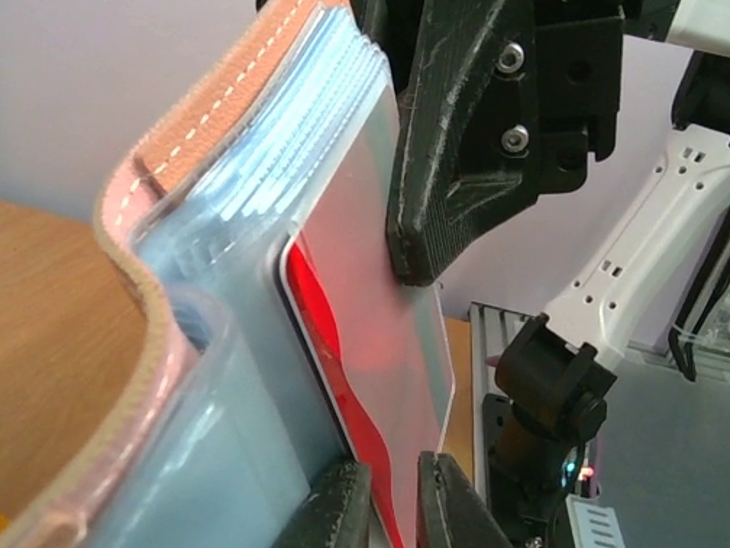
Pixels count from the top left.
1. Can you see whether pixel (286, 439) or pixel (419, 80) is farther from the camera? Answer in a sentence.
Of pixel (286, 439) and pixel (419, 80), the one with the larger depth is pixel (419, 80).
2. How far away does pixel (498, 408) sit from the point where this was shot (cm)? Answer in a sentence.
In camera coordinates, pixel (498, 408) has a depth of 58.4 cm.
3. Measured from the camera, is pixel (213, 477) farther than pixel (372, 250)?
no
4. Pixel (698, 81) is how far from the camera (cm)? Answer in a sentence.
Pixel (698, 81) has a depth from the camera of 42.2 cm.
